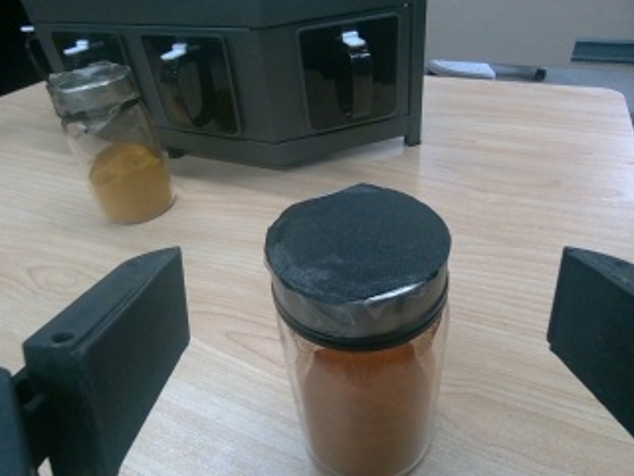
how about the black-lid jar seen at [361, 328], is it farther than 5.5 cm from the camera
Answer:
yep
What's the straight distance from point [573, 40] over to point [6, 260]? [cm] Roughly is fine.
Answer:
It's about 165 cm.
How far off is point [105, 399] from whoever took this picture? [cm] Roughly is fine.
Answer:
Around 6 cm.
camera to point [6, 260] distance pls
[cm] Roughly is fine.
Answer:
Roughly 30 cm from the viewpoint.
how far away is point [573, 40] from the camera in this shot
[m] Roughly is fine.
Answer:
Roughly 1.38 m.
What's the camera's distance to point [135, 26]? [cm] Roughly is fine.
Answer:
Roughly 35 cm.
